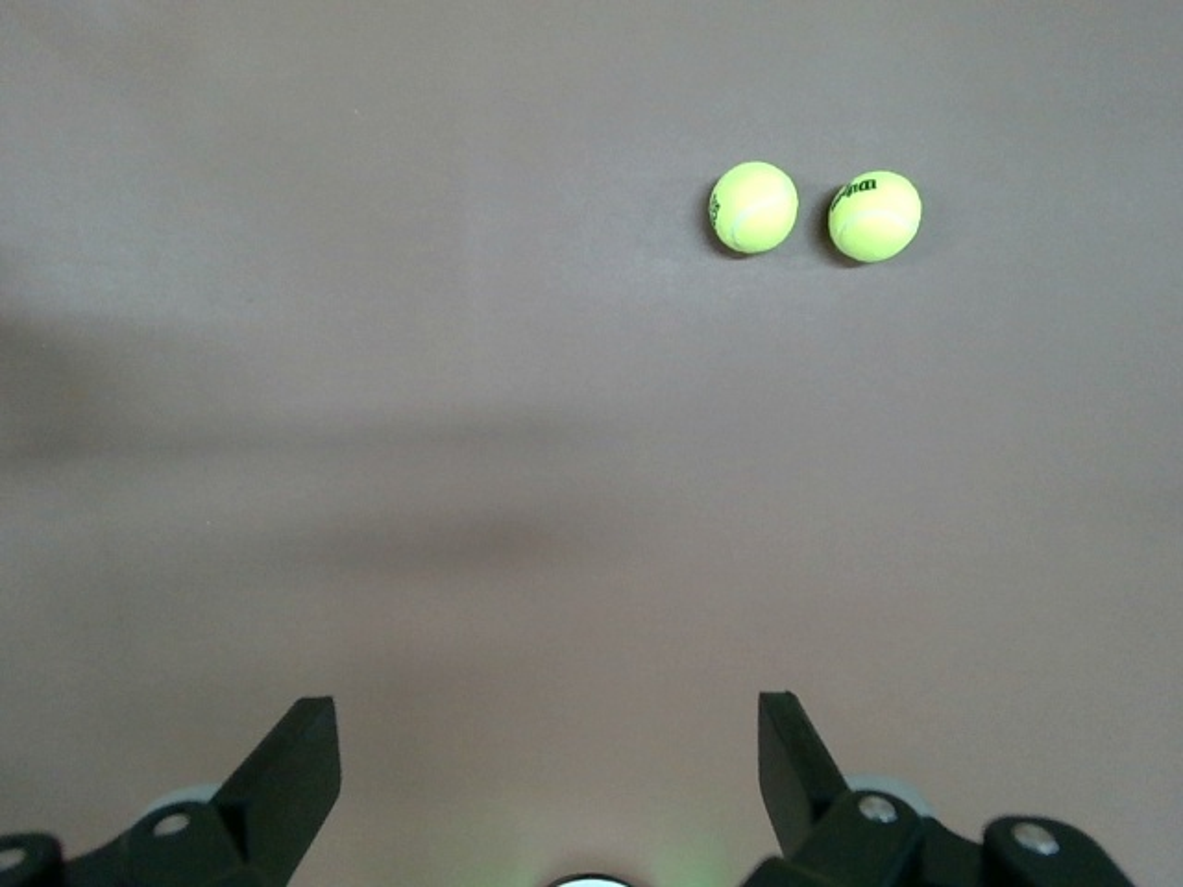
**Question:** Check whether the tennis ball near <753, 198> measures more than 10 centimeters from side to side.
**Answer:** No.

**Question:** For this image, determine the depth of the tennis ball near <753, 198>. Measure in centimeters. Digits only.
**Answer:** 53.1

